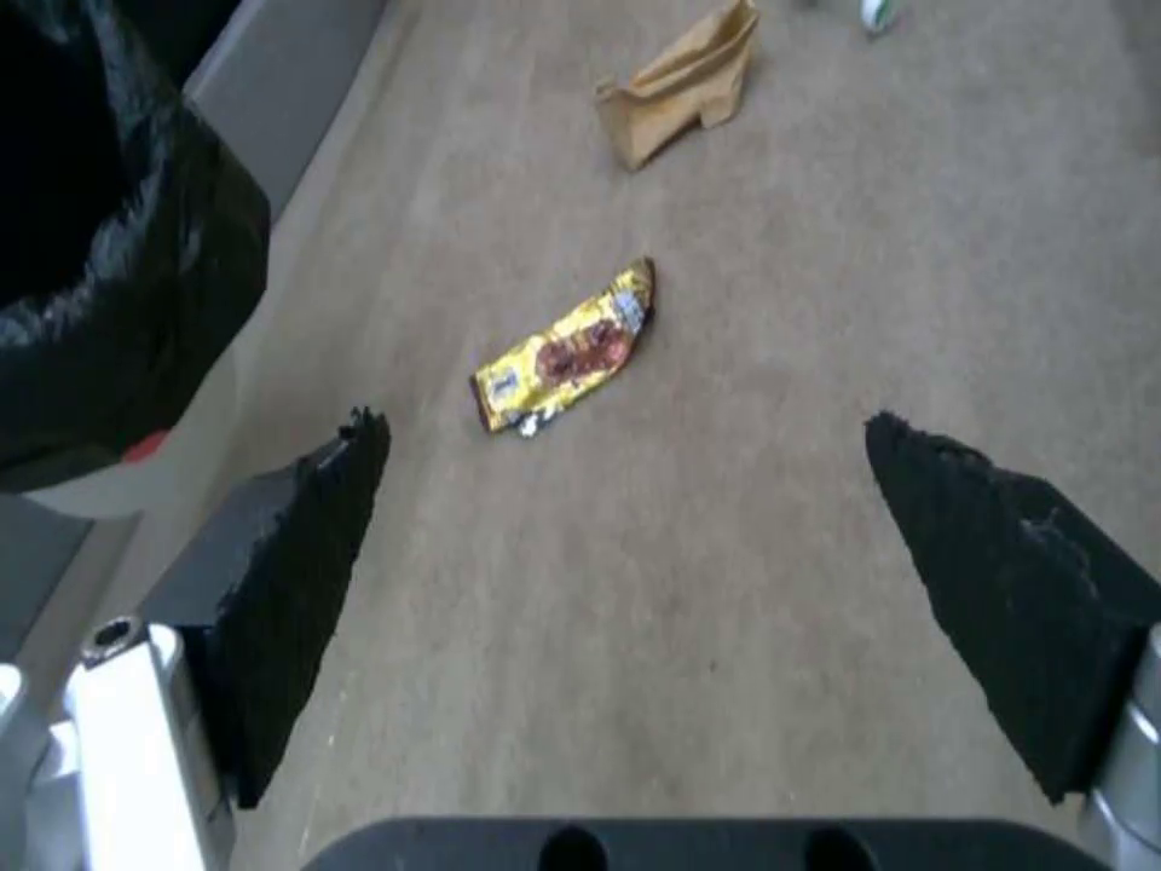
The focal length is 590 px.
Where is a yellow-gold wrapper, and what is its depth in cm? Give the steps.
Pixel: (564, 350)
Edges: (554, 323), (598, 387)
Apparent size = √((598 - 554)² + (387 - 323)²) = 78 px
Actual size ≈ 7.2 cm
Distance = focal length · actual size / apparent size = 590 · 7.2 / 78 = 54.5 cm
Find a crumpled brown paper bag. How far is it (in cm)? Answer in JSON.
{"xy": [683, 85], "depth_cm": 65.0}
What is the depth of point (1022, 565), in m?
0.082
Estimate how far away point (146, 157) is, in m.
0.382
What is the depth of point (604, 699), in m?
0.434
